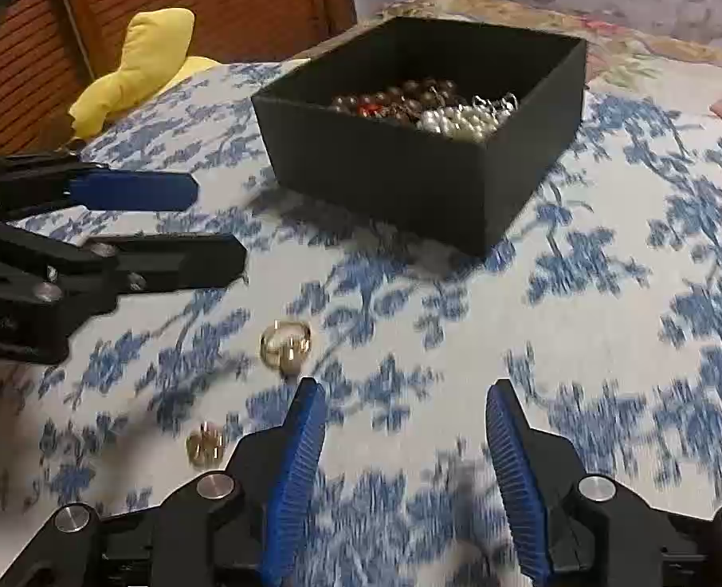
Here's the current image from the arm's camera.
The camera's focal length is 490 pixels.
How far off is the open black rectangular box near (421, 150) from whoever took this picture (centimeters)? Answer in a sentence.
The camera is separated from the open black rectangular box near (421, 150) by 17.8 cm.
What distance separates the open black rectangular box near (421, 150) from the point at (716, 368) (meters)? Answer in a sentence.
The vector from the open black rectangular box near (421, 150) to the point at (716, 368) has a length of 0.137 m.
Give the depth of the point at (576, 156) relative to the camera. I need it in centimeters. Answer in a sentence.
Seen from the camera, the point at (576, 156) lies at a depth of 23.7 cm.
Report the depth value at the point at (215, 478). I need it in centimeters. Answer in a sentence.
Relative to the camera, the point at (215, 478) sits at a depth of 7.8 cm.
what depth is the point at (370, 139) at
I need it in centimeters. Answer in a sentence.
Relative to the camera, the point at (370, 139) sits at a depth of 19.1 cm.
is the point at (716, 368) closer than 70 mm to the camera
no
